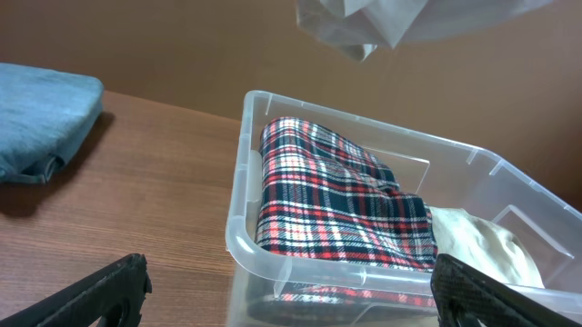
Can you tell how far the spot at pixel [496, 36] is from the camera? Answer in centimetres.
55.5
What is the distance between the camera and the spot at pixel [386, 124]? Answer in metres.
0.410
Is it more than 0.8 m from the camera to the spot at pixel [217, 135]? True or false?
false
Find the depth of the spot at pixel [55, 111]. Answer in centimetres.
36.2
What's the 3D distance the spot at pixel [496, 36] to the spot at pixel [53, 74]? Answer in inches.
29.6
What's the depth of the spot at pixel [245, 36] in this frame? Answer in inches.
20.4
